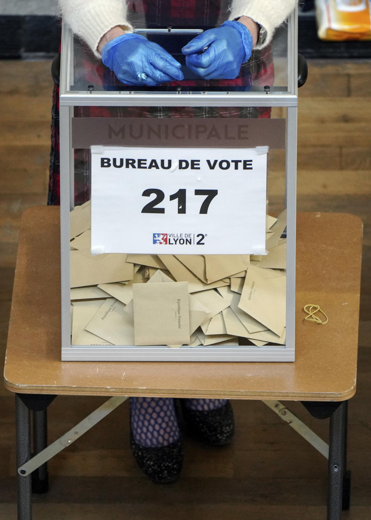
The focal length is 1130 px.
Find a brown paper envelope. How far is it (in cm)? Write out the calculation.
Location: (264, 299)
Edge pixels: (250, 265), (280, 335)
Apparent span = √((280 − 250)² + (335 − 265)²) = 76 px
Actual span ≈ 13.0 cm
Depth = focal length × actual span / apparent span = 1130 × 13.0 / 76 = 193.3 cm
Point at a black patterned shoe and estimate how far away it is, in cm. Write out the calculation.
Location: (210, 424)
Edge pixels: (183, 418), (234, 429)
Apparent span = √((234 − 183)² + (429 − 418)²) = 52 px
Actual span ≈ 11.6 cm
Depth = focal length × actual span / apparent span = 1130 × 11.6 / 52 = 252.1 cm
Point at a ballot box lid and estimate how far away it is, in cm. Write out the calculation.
Location: (193, 88)
Edge pixels: (60, 78), (295, 72)
Apparent span = √((295 − 60)² + (78 − 72)²) = 235 px
Actual span ≈ 38.0 cm
Depth = focal length × actual span / apparent span = 1130 × 38.0 / 235 = 182.7 cm
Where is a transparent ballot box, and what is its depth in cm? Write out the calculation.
Location: (179, 206)
Edge pixels: (174, 360), (189, 24)
Apparent span = √((189 − 174)² + (360 − 24)²) = 336 px
Actual span ≈ 55.7 cm
Depth = focal length × actual span / apparent span = 1130 × 55.7 / 336 = 187.3 cm
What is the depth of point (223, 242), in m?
1.881
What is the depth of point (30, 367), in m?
1.874
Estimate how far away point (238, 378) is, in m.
1.855
